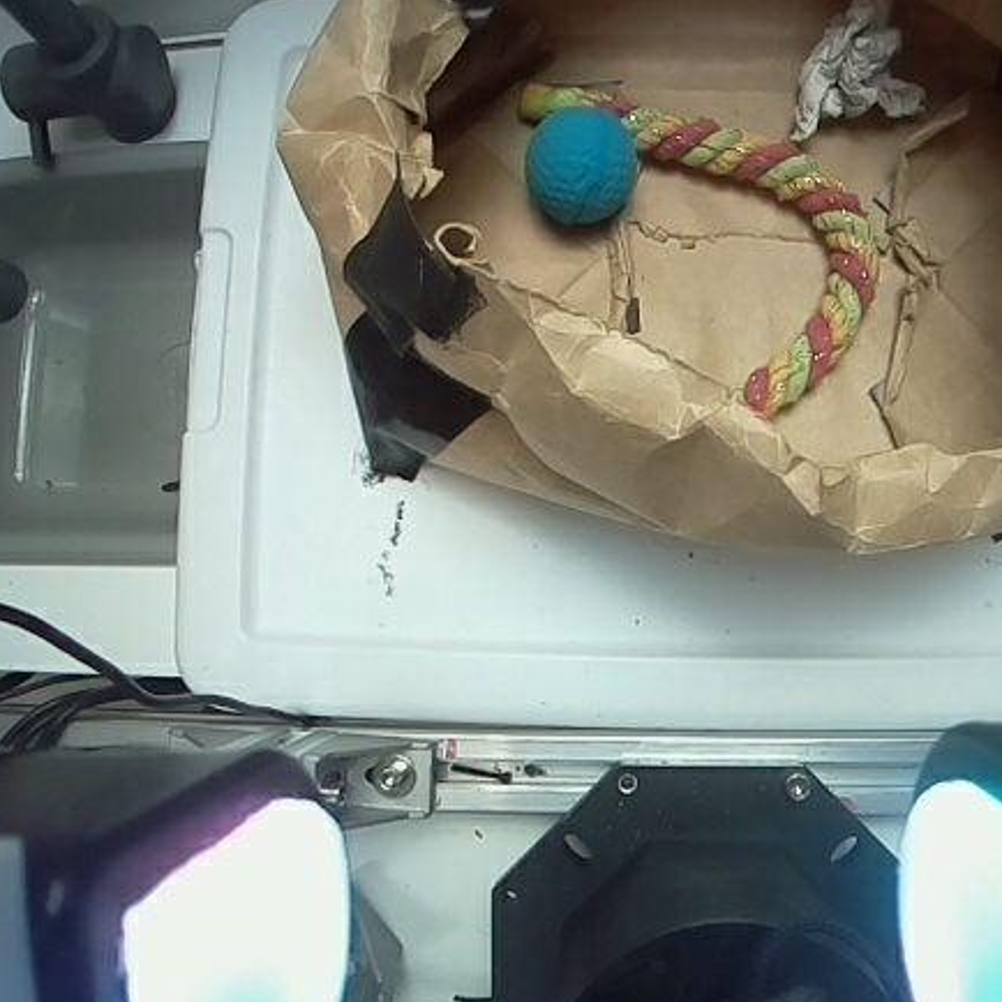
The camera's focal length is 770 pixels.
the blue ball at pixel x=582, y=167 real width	0.04 m.
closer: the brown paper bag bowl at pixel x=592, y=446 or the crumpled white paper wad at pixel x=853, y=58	The brown paper bag bowl.
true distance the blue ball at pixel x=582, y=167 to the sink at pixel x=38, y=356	0.24 m.
